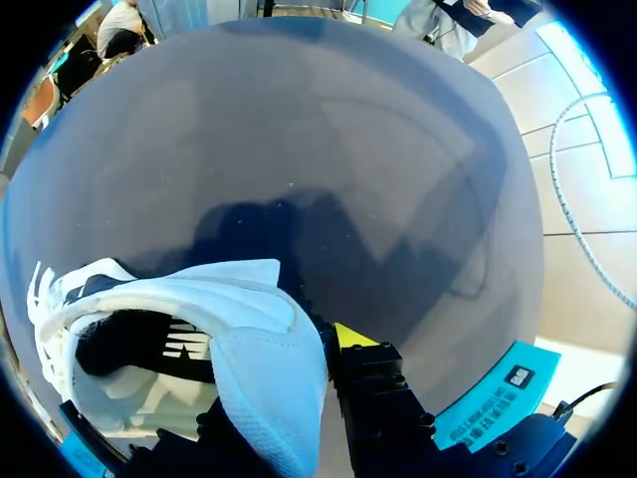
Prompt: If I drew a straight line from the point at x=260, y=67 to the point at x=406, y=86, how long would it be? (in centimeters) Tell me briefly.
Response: approx 18.2 cm

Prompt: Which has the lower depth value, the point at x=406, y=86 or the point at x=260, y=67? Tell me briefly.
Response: The point at x=260, y=67 is nearer.

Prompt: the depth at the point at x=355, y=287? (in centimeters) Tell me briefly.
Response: Its depth is about 17.5 cm.

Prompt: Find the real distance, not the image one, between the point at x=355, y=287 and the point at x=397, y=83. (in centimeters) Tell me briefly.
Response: Around 25.1 cm, point to point.

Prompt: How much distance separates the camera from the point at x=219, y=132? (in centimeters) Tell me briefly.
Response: I'd estimate 15.0 cm.

